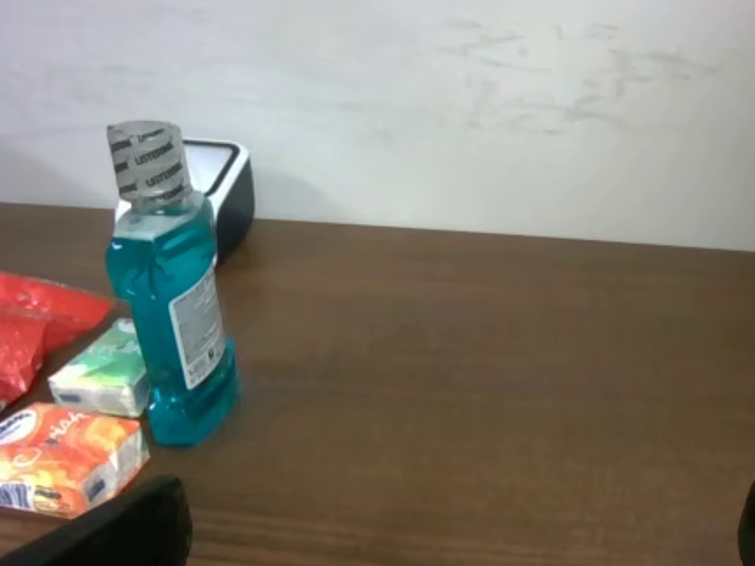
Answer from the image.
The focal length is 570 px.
How much more must the gripper move forward for its fingers to be level with the bottle, in centimetres? Roughly is fine. About 18 centimetres
How far in the gripper's pointing direction does the packet located at <56, 458> lie beyond the fingertips, in centimetres? Roughly is fine. About 14 centimetres
Is the bottle on the left or right of the gripper as seen in the photo? Left
Left or right of the claw is the packet located at <56, 458>? Left
